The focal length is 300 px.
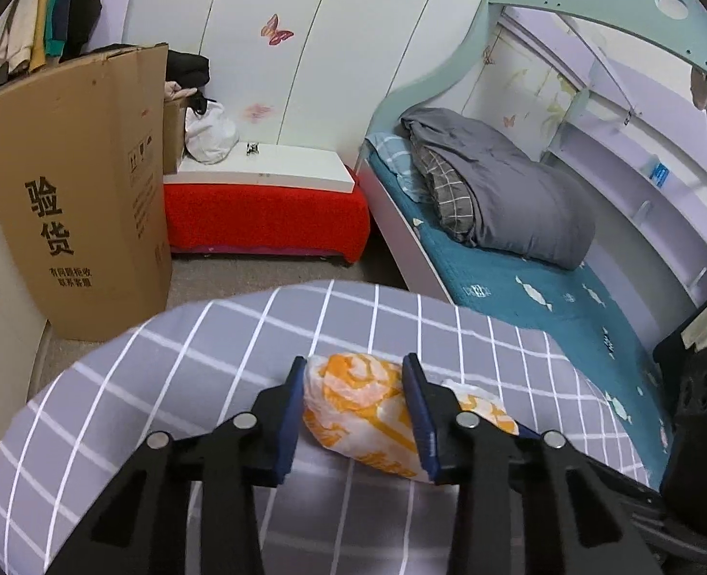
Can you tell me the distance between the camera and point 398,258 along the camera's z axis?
0.983m

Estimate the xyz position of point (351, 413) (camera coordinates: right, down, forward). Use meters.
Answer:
(-0.001, 0.050, 0.111)

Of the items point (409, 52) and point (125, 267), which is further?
point (409, 52)

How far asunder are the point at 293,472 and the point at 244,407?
0.040 metres

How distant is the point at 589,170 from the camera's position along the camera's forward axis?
1.200 metres

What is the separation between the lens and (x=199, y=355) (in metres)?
0.141

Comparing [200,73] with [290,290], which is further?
[200,73]

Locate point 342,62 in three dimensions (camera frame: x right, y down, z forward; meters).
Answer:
(-0.046, -0.894, 0.938)

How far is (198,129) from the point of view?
0.793 meters

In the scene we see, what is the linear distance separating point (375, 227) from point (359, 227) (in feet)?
0.561

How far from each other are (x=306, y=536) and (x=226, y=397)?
7.8 cm

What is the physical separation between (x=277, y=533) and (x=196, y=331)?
0.114 metres

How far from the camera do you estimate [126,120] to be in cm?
38.7

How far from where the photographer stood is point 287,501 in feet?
0.347

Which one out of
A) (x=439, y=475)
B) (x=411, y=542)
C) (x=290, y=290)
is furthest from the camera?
(x=290, y=290)

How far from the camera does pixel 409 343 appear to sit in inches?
7.52

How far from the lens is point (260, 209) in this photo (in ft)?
3.191

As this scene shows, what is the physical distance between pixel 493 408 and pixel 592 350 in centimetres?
101.2

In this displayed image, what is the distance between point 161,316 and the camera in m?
0.148

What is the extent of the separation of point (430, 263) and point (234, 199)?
664 millimetres

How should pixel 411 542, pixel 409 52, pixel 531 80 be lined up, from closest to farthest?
1. pixel 411 542
2. pixel 409 52
3. pixel 531 80

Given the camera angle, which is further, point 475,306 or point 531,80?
point 531,80

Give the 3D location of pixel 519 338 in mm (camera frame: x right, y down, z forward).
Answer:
(144, 44, 228)
